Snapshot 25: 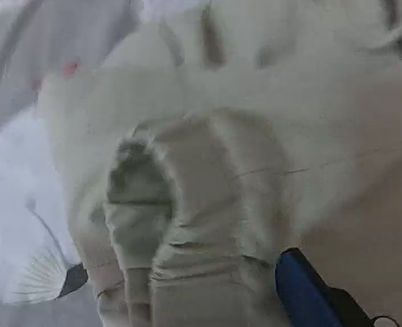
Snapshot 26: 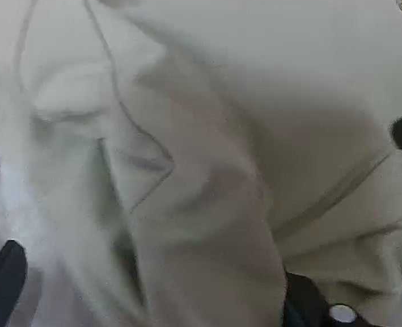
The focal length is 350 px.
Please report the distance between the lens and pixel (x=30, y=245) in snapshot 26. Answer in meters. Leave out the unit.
0.134

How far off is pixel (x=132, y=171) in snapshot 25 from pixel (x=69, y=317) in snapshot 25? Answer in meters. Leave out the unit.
0.076

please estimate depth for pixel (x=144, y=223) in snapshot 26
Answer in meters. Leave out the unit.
0.086

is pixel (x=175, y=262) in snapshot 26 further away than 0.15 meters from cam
no

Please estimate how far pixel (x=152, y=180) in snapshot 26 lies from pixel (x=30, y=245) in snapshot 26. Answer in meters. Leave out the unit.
0.081

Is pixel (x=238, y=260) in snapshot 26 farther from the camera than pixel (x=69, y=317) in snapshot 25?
no

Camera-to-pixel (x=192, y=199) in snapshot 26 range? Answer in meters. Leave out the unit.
0.088

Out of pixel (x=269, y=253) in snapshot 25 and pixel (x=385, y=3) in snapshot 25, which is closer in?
pixel (x=269, y=253) in snapshot 25

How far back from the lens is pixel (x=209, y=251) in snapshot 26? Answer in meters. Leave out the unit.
0.087

